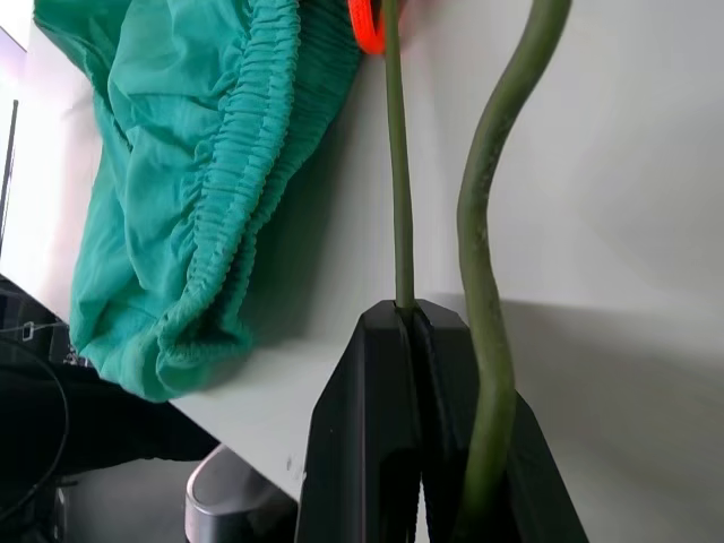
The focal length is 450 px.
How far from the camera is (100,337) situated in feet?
0.736

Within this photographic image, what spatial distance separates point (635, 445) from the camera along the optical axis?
0.083 metres

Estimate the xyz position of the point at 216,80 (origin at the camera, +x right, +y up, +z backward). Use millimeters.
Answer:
(-43, 58, -136)

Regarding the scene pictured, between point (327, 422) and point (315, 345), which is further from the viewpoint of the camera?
point (315, 345)

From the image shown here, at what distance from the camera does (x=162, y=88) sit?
0.480ft

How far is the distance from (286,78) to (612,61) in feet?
0.261

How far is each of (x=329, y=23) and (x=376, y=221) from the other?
0.061 metres

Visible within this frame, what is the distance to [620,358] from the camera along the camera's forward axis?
85 millimetres

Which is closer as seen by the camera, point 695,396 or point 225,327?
point 695,396

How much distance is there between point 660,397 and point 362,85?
115 millimetres

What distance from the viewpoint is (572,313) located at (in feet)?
0.300

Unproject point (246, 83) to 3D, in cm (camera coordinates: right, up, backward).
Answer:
(-3.2, 5.4, -12.7)

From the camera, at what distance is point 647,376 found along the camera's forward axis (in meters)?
0.082

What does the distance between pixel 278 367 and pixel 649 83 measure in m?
0.127

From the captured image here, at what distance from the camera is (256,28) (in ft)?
0.415

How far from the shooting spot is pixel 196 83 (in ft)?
0.456

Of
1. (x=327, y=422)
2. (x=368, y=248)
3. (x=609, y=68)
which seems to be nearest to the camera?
(x=327, y=422)

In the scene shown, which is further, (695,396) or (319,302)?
(319,302)

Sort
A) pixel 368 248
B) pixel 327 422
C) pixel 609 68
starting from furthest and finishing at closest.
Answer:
pixel 368 248
pixel 609 68
pixel 327 422

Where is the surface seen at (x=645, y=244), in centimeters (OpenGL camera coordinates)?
(5.5, 0.5, -8.4)

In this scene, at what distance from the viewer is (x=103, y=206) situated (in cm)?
22.2

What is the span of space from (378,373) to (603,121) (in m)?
0.071

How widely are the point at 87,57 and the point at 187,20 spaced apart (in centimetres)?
13.6
